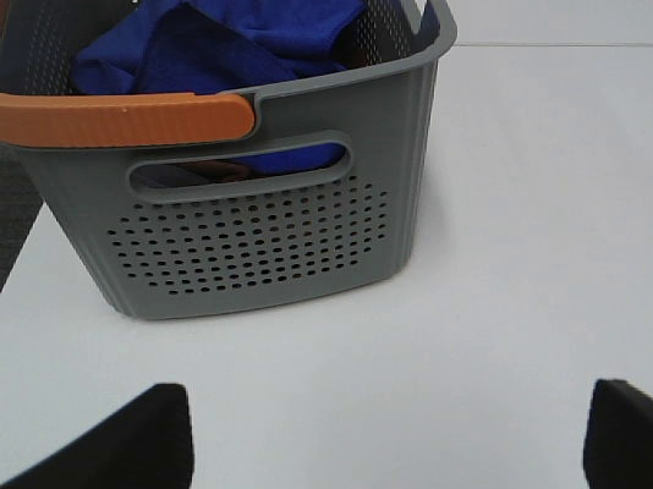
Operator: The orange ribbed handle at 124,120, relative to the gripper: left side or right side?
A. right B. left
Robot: B
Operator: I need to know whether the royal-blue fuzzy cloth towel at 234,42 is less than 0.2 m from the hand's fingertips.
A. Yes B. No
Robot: B
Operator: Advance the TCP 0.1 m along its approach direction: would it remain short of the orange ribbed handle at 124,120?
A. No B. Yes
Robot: B
